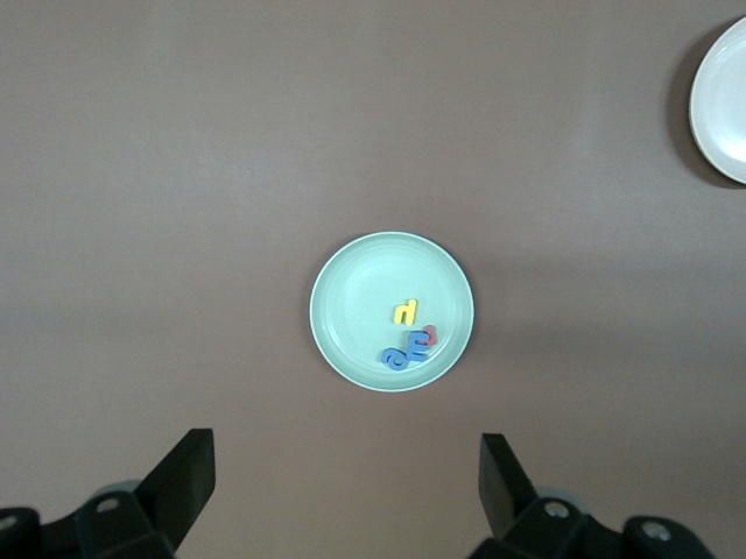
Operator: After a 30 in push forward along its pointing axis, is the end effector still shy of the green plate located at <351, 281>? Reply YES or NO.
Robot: NO
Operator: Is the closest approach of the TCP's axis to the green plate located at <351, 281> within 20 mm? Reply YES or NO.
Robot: NO
